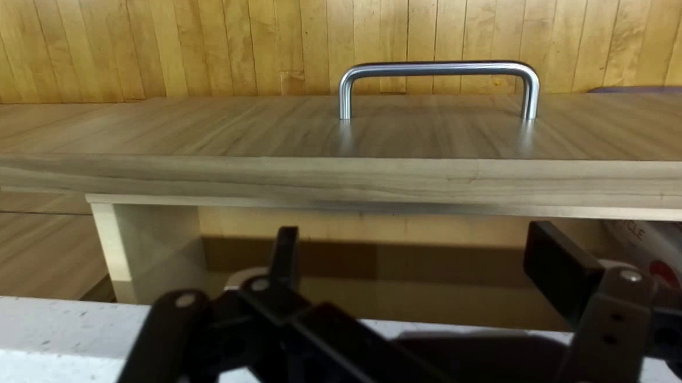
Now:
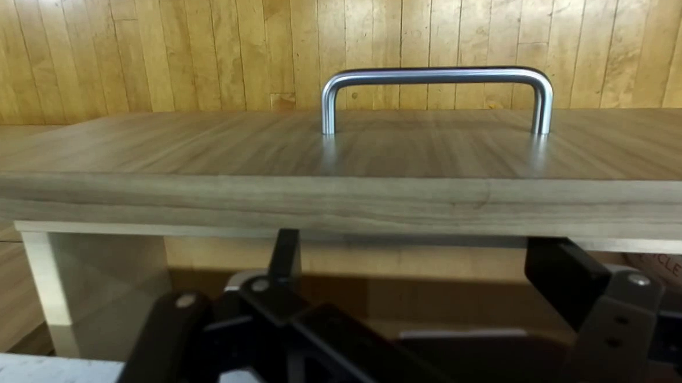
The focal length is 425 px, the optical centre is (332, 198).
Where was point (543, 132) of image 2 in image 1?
[530, 117]
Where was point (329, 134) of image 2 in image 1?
[345, 119]
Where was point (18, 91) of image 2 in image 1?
[35, 70]
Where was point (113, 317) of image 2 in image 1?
[162, 276]
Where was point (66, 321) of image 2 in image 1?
[127, 278]
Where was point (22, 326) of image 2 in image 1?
[84, 281]
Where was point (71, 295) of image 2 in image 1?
[131, 256]
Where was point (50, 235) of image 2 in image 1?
[114, 206]
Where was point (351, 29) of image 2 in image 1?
[359, 7]
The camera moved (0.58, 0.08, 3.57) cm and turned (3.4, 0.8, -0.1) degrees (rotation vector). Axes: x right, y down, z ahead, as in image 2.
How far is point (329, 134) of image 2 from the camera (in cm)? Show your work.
Match in image 1: (345, 119)
Lens distortion: small
Corrected for the turn = (345, 119) rotated by (-3.4, -0.8, 0.1) degrees = (339, 145)
Disparity in y = 145 - 134 = 11 px
Pixels from centre = 145 - 198 = -53 px
Depth = (focal length × move down - pixels from centre × move ahead) / disparity = (425 × 0.08 - (-53) × 3.57) / 11 = (34 - (-189.21)) / 11 = 223.21 / 11 = 20.3 cm
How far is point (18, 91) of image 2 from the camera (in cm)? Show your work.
Match in image 1: (35, 70)
Lens distortion: small
Corrected for the turn = (35, 70) rotated by (-3.4, -0.8, 0.1) degrees = (31, 95)
Disparity in x = 31 - 18 = 13 px
Pixels from centre = 31 - 332 = -301 px
Depth = (focal length × move right - pixels from centre × move ahead) / disparity = (425 × 0.58 - (-301) × 3.57) / 13 = (246.5 - (-1074.57)) / 13 = 1321.07 / 13 = 101.6 cm
